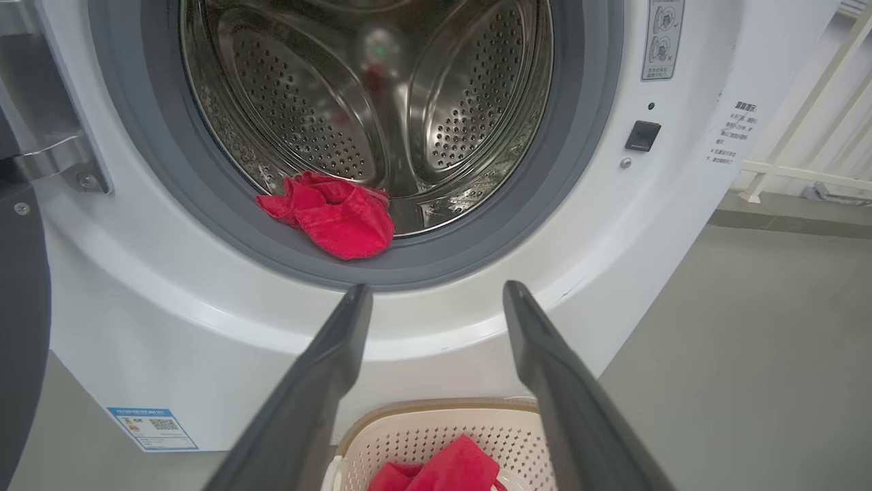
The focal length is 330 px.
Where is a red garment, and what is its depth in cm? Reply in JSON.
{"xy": [331, 206], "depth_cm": 32.6}
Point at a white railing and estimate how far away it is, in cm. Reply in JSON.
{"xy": [794, 169], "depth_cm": 131.6}
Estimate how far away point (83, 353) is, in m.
0.296
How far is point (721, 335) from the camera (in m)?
0.803
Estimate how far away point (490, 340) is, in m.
0.359
